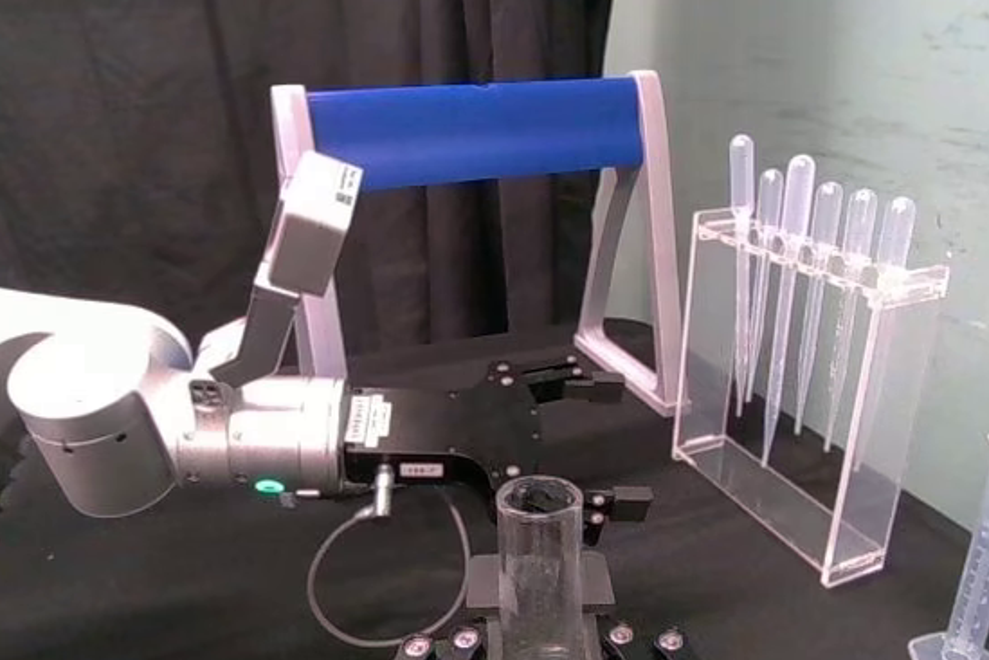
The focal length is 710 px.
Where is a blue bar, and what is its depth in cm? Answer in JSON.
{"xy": [413, 136], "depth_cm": 51.5}
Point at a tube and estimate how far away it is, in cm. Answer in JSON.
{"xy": [553, 540], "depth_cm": 14.2}
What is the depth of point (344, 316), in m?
1.216
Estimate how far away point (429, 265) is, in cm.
111.8
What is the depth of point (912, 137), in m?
0.783
